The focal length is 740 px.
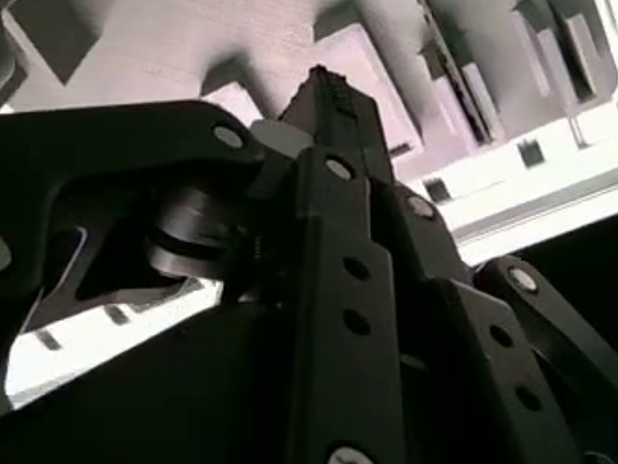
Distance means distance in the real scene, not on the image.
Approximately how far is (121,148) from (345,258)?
3.4cm

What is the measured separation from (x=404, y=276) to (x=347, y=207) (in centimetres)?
1.4

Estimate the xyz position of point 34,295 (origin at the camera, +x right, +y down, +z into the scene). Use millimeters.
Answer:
(-28, 7, 76)

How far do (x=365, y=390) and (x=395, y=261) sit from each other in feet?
0.136

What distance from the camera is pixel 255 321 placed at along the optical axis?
90mm

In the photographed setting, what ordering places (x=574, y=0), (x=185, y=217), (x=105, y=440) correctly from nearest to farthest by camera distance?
(x=105, y=440) → (x=185, y=217) → (x=574, y=0)

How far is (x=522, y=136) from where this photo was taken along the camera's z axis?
287 mm

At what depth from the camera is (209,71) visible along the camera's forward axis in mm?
263

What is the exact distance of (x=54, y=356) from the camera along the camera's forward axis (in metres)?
0.363

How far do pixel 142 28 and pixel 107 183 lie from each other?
0.171 m

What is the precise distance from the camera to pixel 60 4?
240 millimetres

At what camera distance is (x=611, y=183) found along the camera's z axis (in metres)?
0.300

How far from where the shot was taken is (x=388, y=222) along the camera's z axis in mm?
125

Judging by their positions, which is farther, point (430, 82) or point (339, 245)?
point (430, 82)

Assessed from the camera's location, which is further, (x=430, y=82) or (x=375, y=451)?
(x=430, y=82)

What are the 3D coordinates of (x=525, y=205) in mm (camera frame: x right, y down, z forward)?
(89, -11, 309)

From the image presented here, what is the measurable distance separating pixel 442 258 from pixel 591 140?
0.633 ft

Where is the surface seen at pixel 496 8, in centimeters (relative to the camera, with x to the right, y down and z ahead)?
(6.4, -7.7, 24.9)

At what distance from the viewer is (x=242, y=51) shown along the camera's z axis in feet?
0.848

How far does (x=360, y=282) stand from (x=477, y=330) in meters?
0.016

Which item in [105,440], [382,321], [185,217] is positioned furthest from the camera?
[185,217]

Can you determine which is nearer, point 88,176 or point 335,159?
point 88,176

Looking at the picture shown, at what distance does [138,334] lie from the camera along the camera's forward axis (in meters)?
0.352
